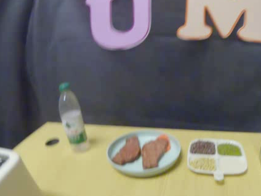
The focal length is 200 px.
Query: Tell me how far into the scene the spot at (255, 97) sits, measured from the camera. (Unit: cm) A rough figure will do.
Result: 62 cm.
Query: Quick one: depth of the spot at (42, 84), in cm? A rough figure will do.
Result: 94 cm.
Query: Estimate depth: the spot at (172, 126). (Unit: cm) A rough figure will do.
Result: 78 cm.
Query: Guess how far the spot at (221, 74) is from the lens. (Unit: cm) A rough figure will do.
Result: 65 cm.
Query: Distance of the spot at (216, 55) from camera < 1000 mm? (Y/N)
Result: Y.
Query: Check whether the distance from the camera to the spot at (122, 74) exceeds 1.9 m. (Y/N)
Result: N.
